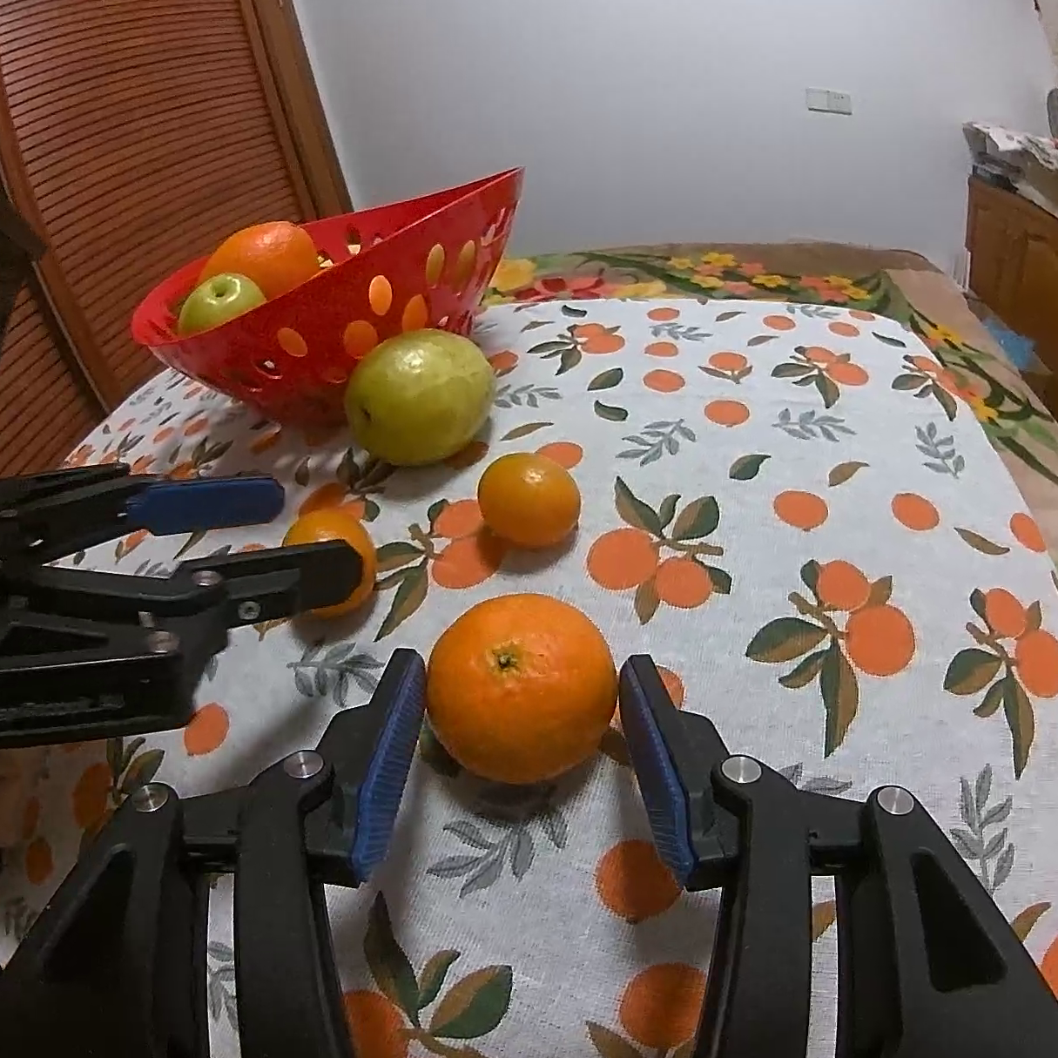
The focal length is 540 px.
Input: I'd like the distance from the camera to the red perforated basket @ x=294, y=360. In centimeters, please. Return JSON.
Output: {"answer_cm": 21.3}
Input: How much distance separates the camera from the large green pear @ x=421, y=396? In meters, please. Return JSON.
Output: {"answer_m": 0.201}
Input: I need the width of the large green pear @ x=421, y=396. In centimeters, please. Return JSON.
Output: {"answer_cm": 6.4}
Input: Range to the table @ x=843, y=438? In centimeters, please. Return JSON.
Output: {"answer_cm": 20.1}
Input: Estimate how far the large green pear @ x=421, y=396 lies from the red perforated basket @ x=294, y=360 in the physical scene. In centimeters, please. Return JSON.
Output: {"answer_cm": 6.6}
